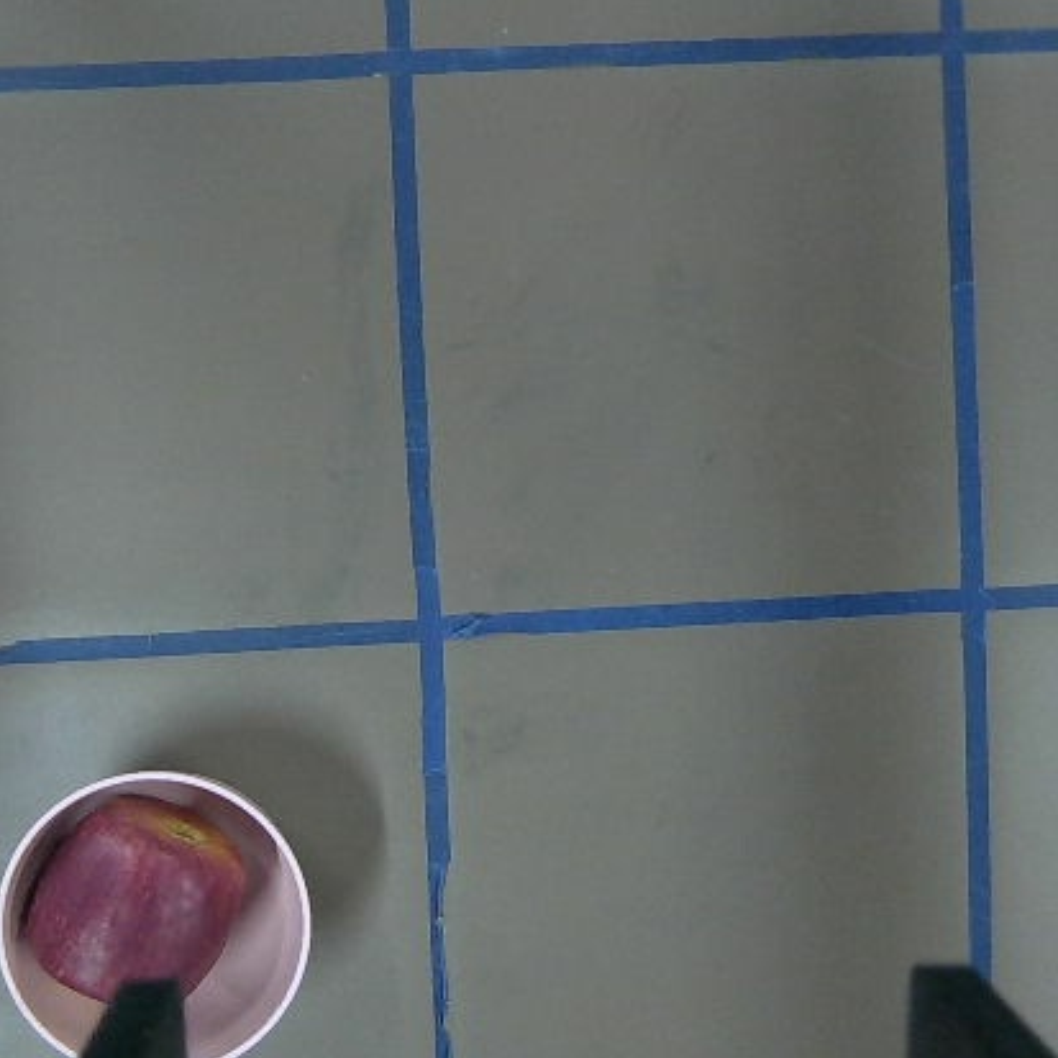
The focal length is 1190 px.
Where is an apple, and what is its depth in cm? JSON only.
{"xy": [134, 900], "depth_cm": 46.3}
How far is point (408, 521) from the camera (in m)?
0.506
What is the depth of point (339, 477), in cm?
50.4
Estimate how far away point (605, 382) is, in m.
0.506
